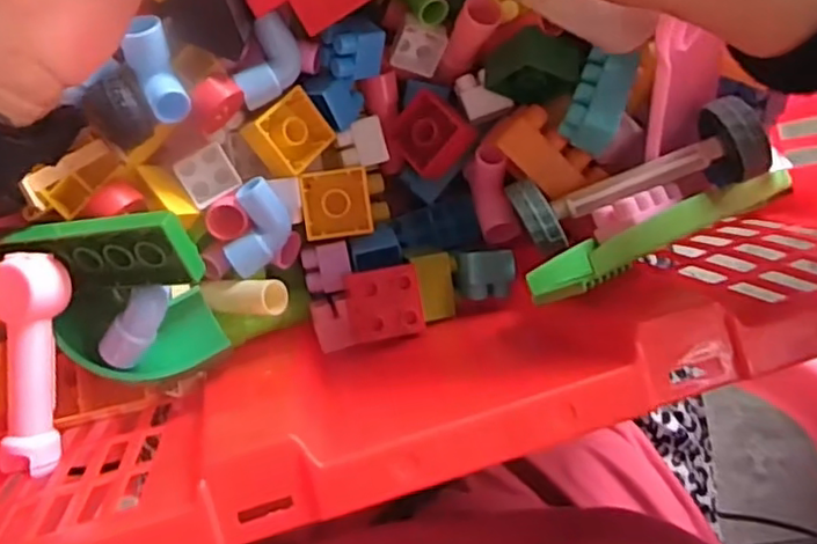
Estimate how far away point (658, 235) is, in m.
0.304
